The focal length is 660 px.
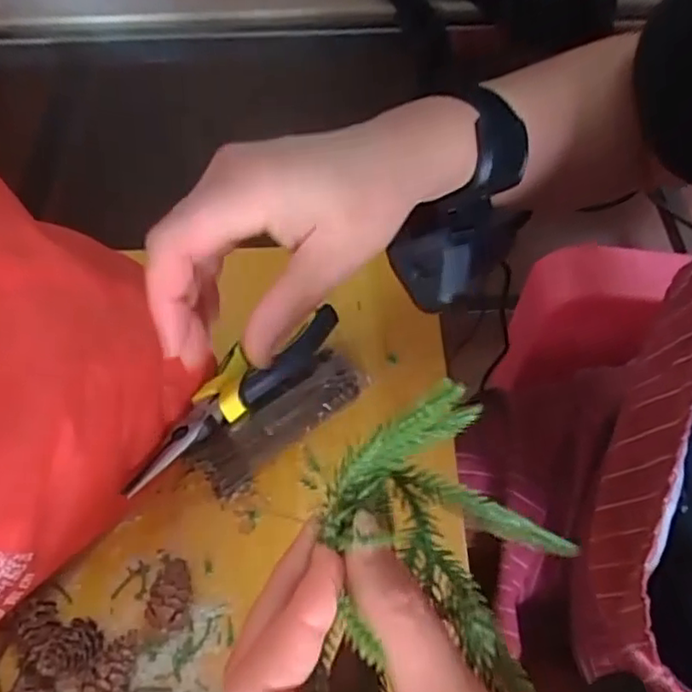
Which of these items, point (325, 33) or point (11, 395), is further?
point (325, 33)

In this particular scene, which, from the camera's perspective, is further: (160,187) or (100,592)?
(160,187)

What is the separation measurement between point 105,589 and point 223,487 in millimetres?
80

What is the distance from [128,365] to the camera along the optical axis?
345 millimetres

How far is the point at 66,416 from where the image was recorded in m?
0.315

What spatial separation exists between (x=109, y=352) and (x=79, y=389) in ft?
0.088

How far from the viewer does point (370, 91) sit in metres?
0.619

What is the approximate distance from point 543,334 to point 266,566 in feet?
0.850

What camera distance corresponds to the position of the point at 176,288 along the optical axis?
0.236 m

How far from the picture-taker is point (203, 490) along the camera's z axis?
39.1 cm

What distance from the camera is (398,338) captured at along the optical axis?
44.2 centimetres

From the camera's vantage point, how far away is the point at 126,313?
0.362 metres

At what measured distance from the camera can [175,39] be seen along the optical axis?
1.894ft

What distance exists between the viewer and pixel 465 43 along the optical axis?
1.970 feet

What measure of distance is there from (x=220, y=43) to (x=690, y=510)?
53.2 cm

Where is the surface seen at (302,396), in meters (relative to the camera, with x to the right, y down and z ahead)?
(-0.026, 0.030, 0.397)

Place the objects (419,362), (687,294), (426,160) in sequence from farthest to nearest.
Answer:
(419,362) > (426,160) > (687,294)

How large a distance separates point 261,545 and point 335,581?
0.202 metres

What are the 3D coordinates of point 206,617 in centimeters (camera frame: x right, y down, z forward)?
(-7.2, 14.1, 34.3)

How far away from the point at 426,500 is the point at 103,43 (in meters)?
0.524

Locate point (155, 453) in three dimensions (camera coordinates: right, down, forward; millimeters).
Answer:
(-107, 61, 371)

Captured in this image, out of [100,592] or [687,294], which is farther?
[100,592]

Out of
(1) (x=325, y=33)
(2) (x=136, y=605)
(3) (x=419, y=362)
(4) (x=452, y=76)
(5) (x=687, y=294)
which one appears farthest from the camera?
(4) (x=452, y=76)
